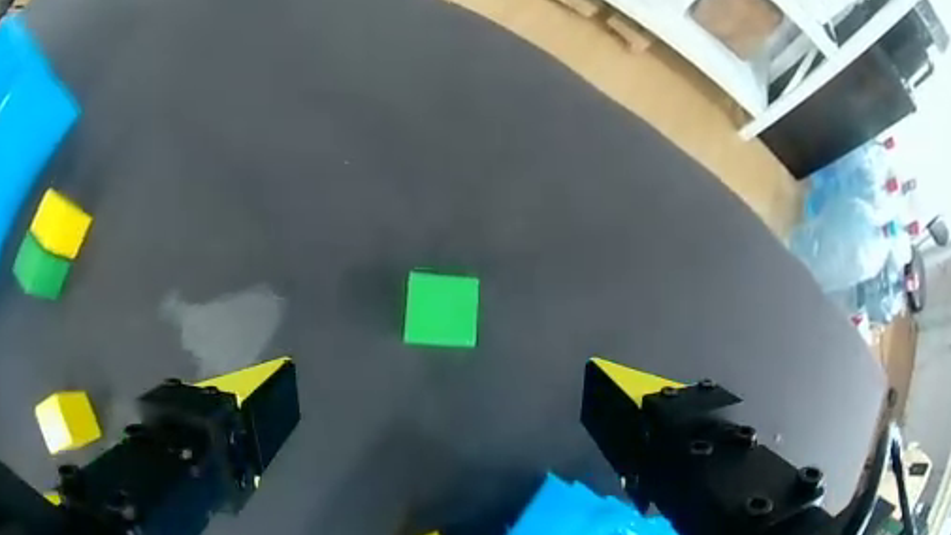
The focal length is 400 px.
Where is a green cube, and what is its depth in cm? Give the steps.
Location: (443, 308)
Edge pixels: (438, 347), (444, 274)
Size in the image = √((444 - 438)² + (347 - 274)²) = 73 px
True size ≈ 3.0 cm
Distance = focal length · true size / size in the image = 400 · 3.0 / 73 = 16.4 cm
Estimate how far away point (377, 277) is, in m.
0.19
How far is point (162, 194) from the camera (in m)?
0.19
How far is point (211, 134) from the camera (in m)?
0.20
